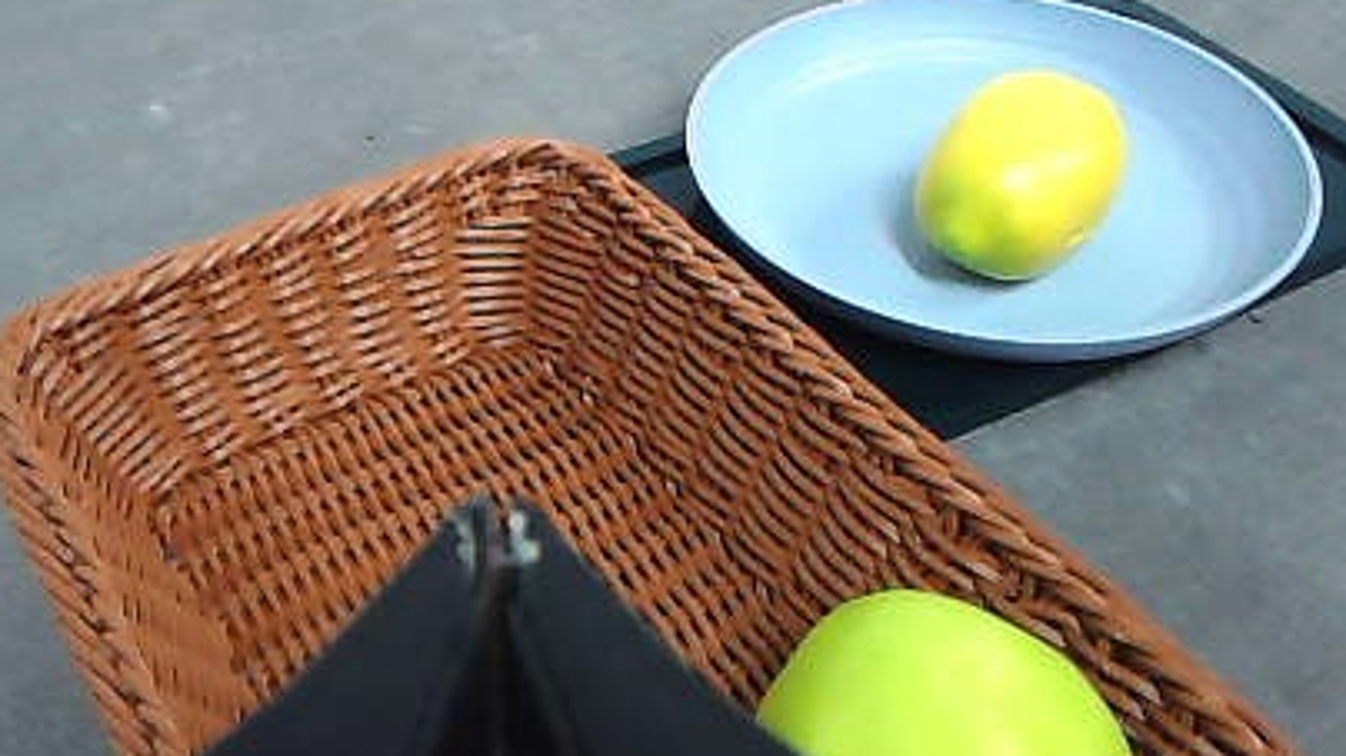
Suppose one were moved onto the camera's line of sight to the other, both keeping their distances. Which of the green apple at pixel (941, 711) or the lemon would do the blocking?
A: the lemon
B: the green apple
B
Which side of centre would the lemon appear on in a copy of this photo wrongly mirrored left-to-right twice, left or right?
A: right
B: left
A
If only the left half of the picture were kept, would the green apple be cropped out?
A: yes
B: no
A
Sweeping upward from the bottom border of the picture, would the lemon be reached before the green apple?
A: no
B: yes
A
